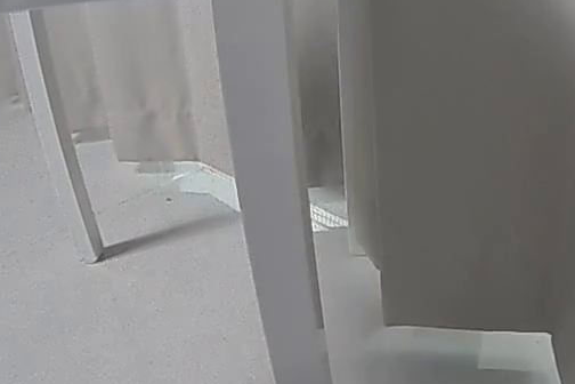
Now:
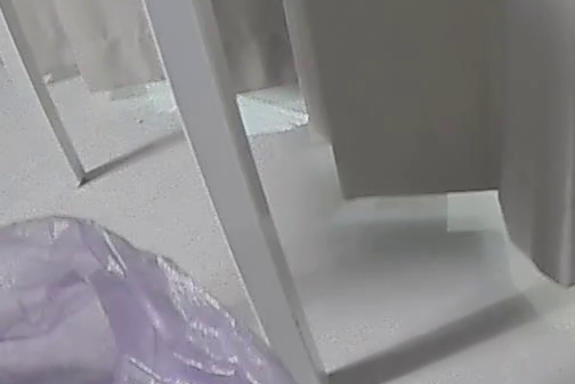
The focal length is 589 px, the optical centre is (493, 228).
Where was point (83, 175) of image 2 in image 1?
[101, 250]
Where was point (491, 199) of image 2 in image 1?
[542, 342]
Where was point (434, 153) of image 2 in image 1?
[487, 288]
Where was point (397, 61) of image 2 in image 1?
[464, 190]
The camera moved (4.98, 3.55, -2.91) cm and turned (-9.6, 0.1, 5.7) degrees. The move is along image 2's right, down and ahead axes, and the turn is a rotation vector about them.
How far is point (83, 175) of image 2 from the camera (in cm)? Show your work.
Same point in image 1: (101, 250)
Lens distortion: too large to triangulate
Depth by eye ≈ 65.0 cm
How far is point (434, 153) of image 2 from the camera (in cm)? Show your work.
Same point in image 1: (487, 288)
Lens distortion: small
With the camera's turn undone = (487, 288) rotated by (9.6, -0.1, -5.7) degrees = (487, 190)
Shift in x = 487 - 434 = 53 px
Pixels from centre = 487 - 493 = -6 px
Depth = (focal length * move right - pixels from centre * move ahead) / shift = (589 * 4.98 - (-6) * (-2.91)) / 53 = (2933.22 - 17.46) / 53 = 2915.76 / 53 = 55.0 cm
